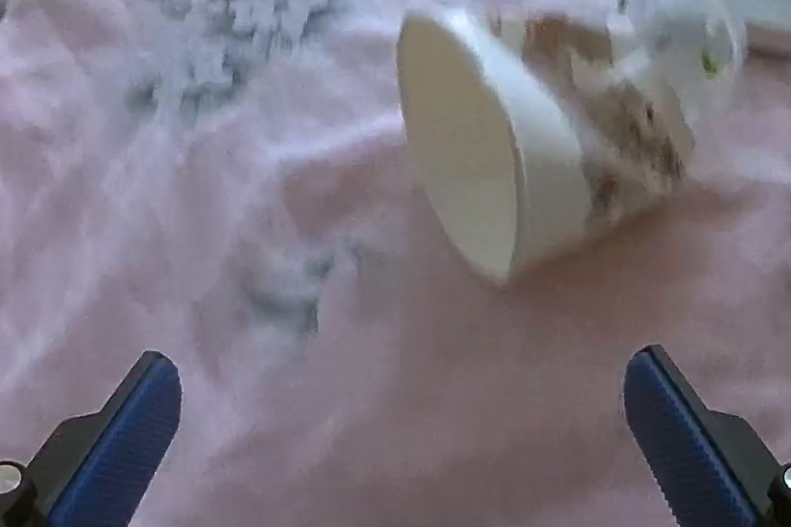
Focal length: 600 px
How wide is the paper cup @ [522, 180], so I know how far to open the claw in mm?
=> 85 mm
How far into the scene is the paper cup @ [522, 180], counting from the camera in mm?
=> 144 mm
